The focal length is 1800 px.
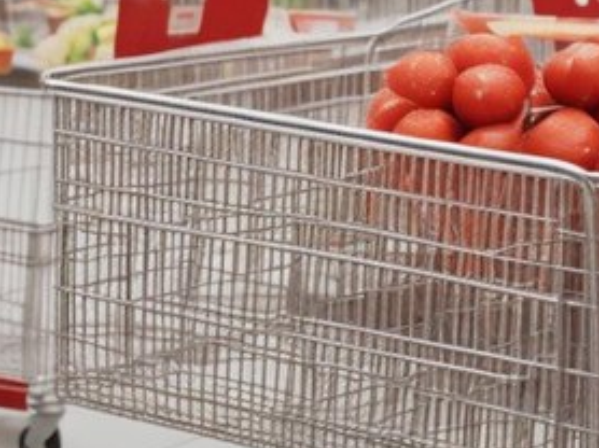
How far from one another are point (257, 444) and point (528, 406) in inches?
17.6

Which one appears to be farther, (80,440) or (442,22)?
(442,22)

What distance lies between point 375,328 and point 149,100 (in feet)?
1.48

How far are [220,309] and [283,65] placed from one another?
3.32 ft

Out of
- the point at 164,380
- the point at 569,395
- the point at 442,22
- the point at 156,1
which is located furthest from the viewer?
the point at 442,22

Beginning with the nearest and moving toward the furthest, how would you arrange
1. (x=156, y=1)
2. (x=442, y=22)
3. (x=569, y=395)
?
(x=569, y=395)
(x=156, y=1)
(x=442, y=22)

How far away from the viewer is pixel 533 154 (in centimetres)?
234

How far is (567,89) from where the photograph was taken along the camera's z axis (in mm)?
2381

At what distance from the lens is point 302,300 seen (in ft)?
7.84

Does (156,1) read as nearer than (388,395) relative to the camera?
No

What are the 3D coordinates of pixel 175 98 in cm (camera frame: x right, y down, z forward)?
(-17, -18, 252)

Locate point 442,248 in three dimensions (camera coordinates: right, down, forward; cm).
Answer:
(17, 3, 218)

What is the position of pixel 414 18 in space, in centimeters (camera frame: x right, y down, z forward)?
(22, -40, 347)

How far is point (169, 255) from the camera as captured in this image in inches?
100

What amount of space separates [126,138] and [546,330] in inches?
28.1

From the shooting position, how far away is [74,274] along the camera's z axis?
261 centimetres

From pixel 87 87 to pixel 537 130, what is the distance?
0.65 m

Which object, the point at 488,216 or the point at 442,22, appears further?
the point at 442,22

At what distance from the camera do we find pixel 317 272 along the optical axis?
2379 mm

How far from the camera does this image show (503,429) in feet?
7.29

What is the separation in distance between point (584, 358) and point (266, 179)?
0.62 m

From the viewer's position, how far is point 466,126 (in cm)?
242

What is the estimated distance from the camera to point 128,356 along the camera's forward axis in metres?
2.58
